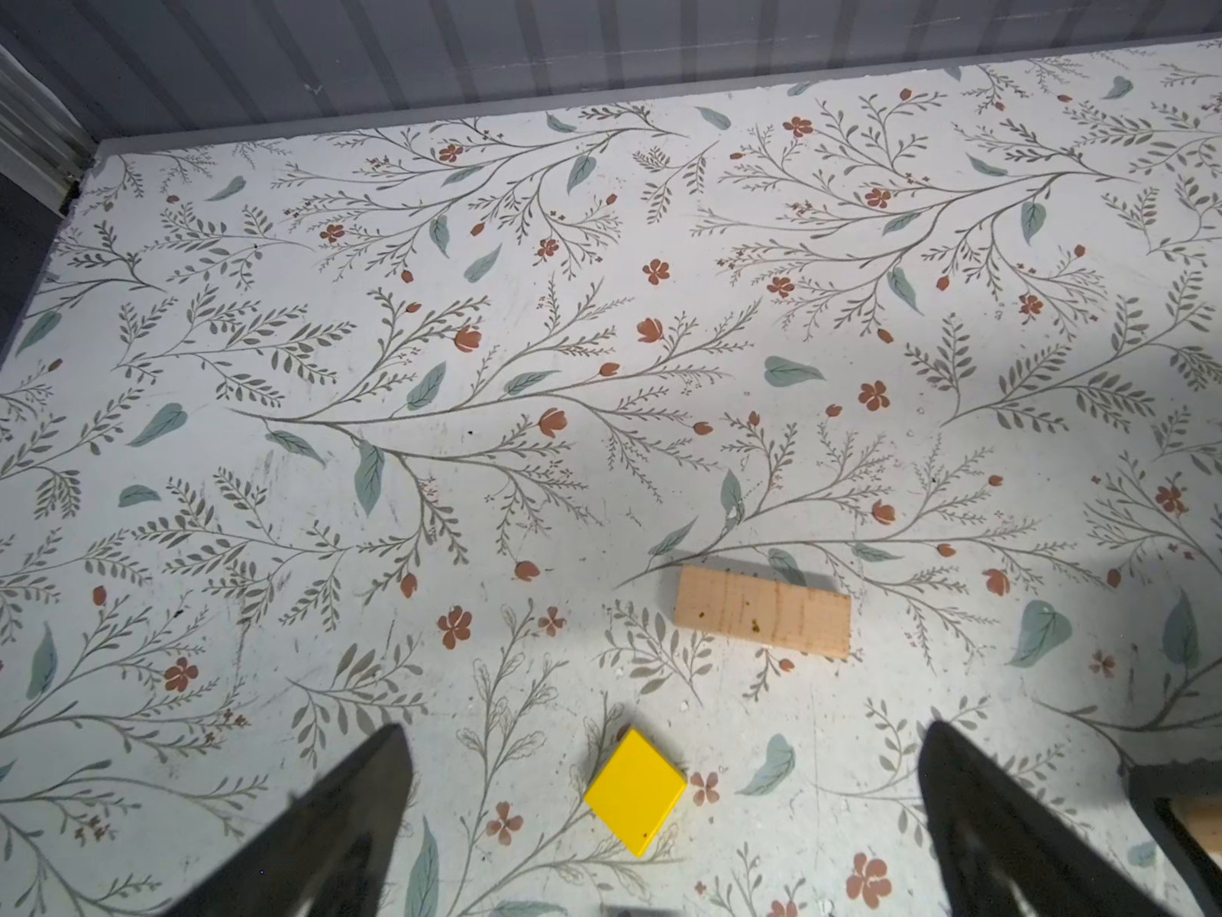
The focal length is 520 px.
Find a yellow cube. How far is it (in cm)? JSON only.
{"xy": [634, 789], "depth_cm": 20.2}
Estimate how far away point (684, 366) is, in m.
0.287
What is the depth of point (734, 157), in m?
0.343
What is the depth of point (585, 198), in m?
0.336
